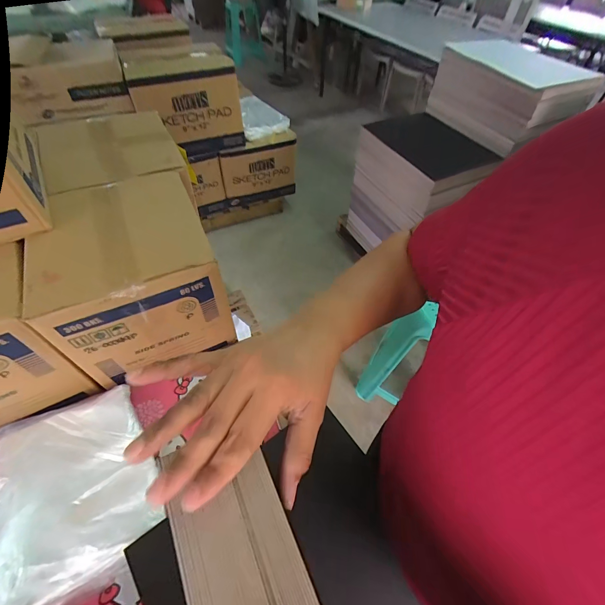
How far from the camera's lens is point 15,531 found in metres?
0.48

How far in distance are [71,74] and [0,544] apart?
4.997ft

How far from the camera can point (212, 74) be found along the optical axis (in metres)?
1.37

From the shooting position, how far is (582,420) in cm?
15.5

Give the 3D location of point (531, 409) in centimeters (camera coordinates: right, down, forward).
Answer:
(12.6, 5.9, 17.2)

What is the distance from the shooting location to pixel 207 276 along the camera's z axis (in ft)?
1.73

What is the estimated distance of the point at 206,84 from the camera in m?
1.41

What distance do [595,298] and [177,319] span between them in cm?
55.9

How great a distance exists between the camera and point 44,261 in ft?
1.58

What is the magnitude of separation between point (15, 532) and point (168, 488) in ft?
1.75

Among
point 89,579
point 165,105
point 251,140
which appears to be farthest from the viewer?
point 251,140

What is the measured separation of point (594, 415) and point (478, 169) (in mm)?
1356

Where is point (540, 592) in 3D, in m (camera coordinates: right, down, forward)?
(0.127, 0.155, 0.166)

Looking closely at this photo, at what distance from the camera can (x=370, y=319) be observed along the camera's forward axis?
0.32 m

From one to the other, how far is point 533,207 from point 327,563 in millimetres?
588

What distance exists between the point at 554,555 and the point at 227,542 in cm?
17.3

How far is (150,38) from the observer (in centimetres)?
177.1

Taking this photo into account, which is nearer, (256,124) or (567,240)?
(567,240)

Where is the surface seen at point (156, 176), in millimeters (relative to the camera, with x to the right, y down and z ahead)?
(-304, -261, 649)

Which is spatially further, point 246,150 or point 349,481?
point 246,150

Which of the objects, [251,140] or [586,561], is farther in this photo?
[251,140]

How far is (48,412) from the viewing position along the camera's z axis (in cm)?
58.4

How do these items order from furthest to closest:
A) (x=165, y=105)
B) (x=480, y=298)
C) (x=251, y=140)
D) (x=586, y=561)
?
(x=251, y=140), (x=165, y=105), (x=480, y=298), (x=586, y=561)
